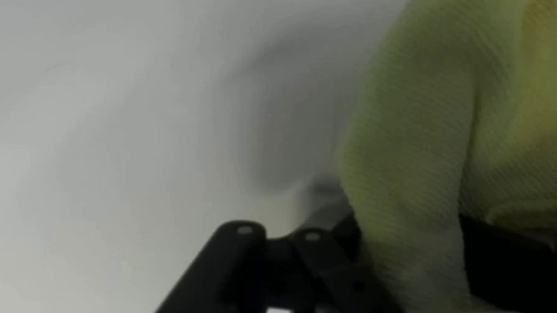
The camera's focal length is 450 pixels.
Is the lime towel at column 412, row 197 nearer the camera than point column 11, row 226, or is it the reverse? The lime towel at column 412, row 197.
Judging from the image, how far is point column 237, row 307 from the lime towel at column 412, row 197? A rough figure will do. 6 cm.
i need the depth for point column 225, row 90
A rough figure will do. 17 cm.
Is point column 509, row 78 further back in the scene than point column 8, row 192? Nope.
